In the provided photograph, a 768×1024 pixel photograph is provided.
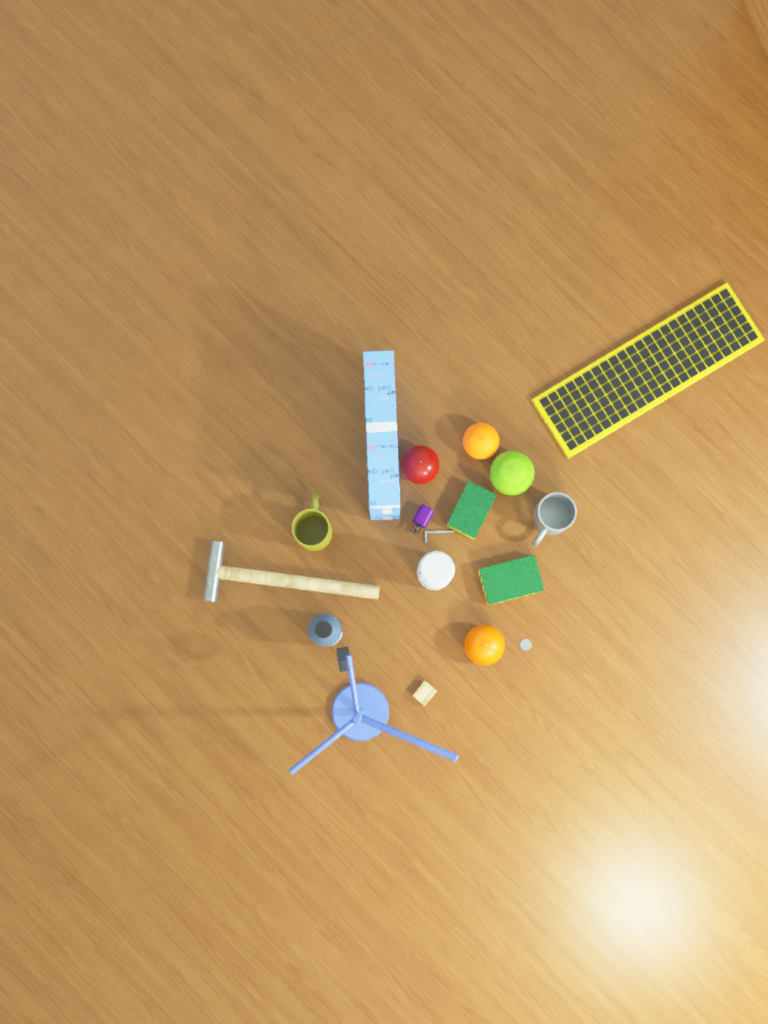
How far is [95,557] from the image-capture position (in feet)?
8.002

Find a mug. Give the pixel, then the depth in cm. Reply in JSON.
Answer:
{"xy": [312, 527], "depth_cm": 243.9}

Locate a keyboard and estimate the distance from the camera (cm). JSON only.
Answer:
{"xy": [647, 370], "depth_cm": 245.6}

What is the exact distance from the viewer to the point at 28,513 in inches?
96.38

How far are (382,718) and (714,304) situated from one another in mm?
993

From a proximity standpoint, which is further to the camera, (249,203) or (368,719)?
(249,203)

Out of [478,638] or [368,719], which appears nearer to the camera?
[368,719]

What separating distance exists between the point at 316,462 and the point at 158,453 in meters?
0.297

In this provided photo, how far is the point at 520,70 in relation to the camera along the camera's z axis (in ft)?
8.310

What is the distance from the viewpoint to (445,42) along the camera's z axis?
8.332ft

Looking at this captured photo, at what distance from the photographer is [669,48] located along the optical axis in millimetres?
2536

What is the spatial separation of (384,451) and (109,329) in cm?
61.9

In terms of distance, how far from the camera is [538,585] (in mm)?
2397

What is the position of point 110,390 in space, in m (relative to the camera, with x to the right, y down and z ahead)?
(-0.516, -0.229, 2.472)

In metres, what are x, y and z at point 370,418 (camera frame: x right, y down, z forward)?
(-0.023, -0.161, 2.259)

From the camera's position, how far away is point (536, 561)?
240.2 cm

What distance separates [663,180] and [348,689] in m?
1.136

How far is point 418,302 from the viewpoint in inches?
97.88
